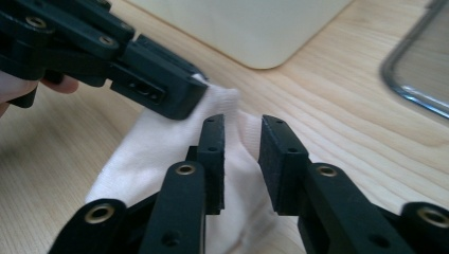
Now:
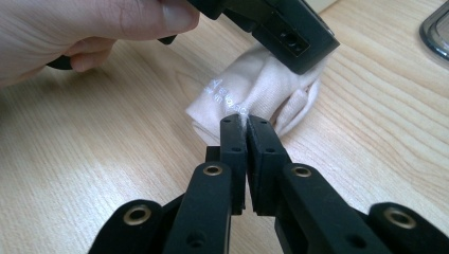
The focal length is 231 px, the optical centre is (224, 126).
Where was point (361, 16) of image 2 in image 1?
[325, 60]
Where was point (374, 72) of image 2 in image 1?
[341, 120]
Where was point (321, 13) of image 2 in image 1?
[286, 61]
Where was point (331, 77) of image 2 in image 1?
[300, 130]
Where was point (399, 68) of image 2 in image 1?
[366, 112]
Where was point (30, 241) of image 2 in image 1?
out of view
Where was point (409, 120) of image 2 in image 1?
[380, 169]
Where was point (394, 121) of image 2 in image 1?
[365, 172]
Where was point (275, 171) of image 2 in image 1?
on the gripper
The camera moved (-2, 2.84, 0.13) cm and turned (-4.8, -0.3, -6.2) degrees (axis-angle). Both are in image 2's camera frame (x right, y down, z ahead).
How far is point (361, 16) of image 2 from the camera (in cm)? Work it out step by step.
Match in image 1: (325, 60)
Lens distortion: small
Corrected for the turn = (325, 60) rotated by (4.8, 0.3, 6.2) degrees = (337, 50)
Disparity in y = 50 − 16 = 34 px
Pixels from centre = 50 − 126 = -76 px
Depth = (focal length × move down − pixels from centre × move ahead) ÷ disparity = (231 × 2.84 − (-76) × 0.13) ÷ 34 = (656.04 − (-9.88)) ÷ 34 = 665.92 ÷ 34 = 19.6 cm
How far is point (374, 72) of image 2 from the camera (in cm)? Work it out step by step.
Match in image 1: (341, 120)
Lens distortion: small
Corrected for the turn = (341, 120) rotated by (4.8, 0.3, 6.2) degrees = (344, 113)
Disparity in y = 113 − 72 = 41 px
Pixels from centre = 113 − 126 = -13 px
Depth = (focal length × move down − pixels from centre × move ahead) ÷ disparity = (231 × 2.84 − (-13) × 0.13) ÷ 41 = (656.04 − (-1.69)) ÷ 41 = 657.73 ÷ 41 = 16.0 cm
